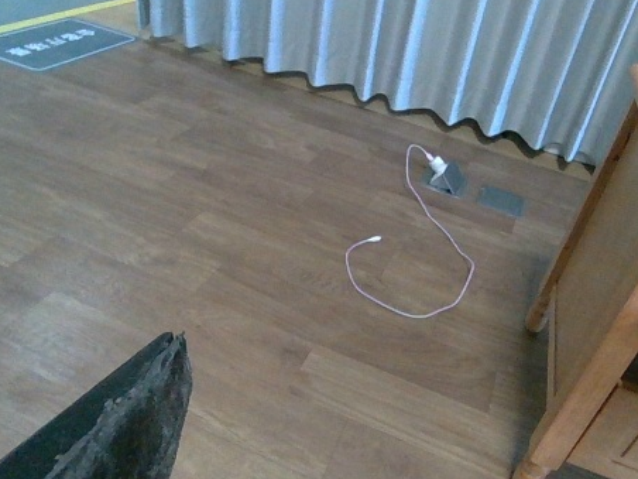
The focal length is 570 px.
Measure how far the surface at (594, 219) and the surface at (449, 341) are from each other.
Best guess: 1.1 feet.
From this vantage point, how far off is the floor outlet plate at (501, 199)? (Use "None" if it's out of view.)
4.9 feet.
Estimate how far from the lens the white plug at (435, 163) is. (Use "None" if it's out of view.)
5.1 feet from the camera.
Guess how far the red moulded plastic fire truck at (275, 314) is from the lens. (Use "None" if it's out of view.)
None
